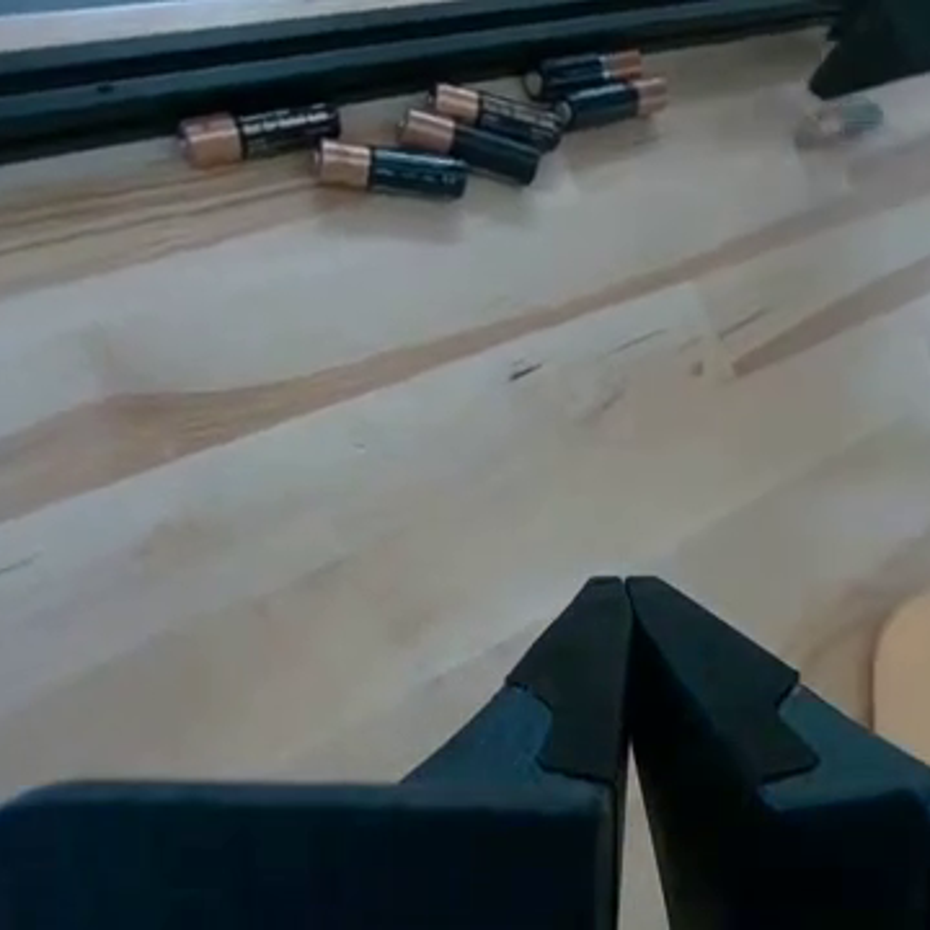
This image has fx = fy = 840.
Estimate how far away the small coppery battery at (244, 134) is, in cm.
25.7
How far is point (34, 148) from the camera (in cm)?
23.6
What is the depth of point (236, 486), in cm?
23.7
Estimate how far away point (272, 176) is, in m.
0.265
